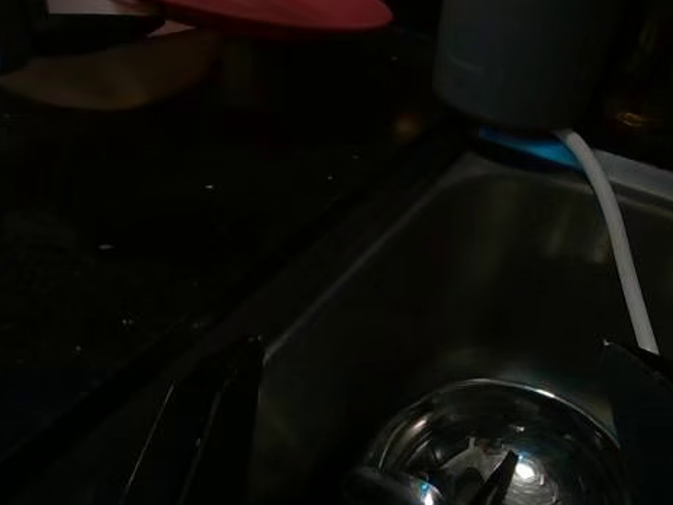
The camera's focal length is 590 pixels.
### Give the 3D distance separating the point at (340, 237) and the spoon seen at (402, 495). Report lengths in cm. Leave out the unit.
16

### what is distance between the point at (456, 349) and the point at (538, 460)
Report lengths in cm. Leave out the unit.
11

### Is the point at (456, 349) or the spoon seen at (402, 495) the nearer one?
spoon seen at (402, 495)

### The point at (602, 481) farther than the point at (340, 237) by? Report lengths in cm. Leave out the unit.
5

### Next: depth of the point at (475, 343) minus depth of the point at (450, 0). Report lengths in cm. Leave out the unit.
8

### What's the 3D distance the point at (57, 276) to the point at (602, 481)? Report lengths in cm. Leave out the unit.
33

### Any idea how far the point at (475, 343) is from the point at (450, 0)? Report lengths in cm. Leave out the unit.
26

